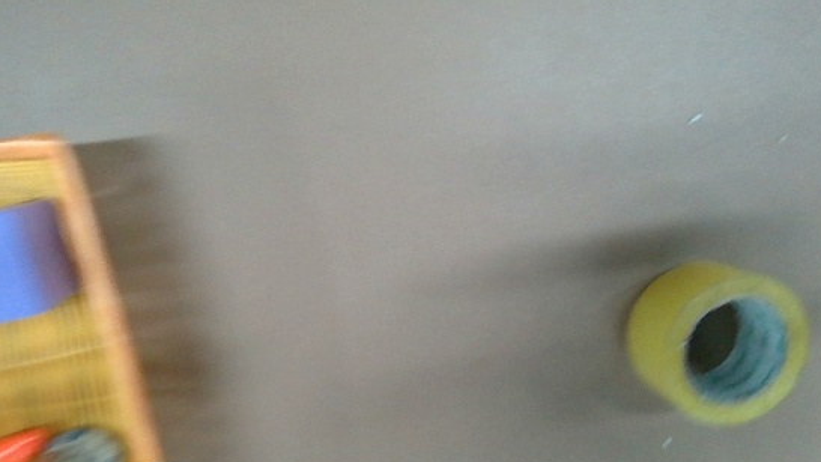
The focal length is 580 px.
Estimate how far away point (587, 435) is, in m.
0.46
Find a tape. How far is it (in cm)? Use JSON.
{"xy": [716, 331], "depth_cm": 44.9}
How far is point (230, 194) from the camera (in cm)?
38.7
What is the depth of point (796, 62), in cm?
41.0
